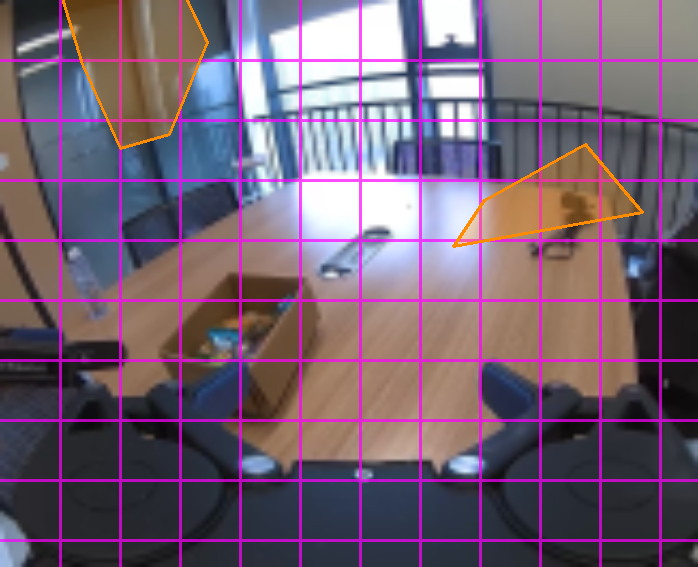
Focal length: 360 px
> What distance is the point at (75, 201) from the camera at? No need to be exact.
In this image, the depth of the point at (75, 201) is roughly 1.6 m.
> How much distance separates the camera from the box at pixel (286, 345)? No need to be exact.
In camera coordinates, the box at pixel (286, 345) has a depth of 0.5 m.
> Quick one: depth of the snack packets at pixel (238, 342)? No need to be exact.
The picture puts the snack packets at pixel (238, 342) at a depth of 0.5 m.
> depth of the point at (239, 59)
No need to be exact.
The range from the camera to the point at (239, 59) is 2.3 m.
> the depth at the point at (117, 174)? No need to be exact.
From the lens, the point at (117, 174) is about 1.8 m away.
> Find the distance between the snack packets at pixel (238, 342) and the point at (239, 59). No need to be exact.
The snack packets at pixel (238, 342) and the point at (239, 59) sit about 2.6 m from each other.
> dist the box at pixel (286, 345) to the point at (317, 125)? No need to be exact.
The estimated distance from the point at (317, 125) to the box at pixel (286, 345) is 2.2 m.
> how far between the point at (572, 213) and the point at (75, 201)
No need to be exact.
Going straight from the point at (572, 213) to the point at (75, 201) covers 2.4 m.
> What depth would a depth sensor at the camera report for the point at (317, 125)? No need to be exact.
The camera depth at the point at (317, 125) is 2.3 m.
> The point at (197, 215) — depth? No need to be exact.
Judging by eye, the point at (197, 215) is 1.2 m from the camera.
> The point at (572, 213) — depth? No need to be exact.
The picture puts the point at (572, 213) at a depth of 0.8 m.
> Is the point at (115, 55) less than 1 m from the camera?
nope
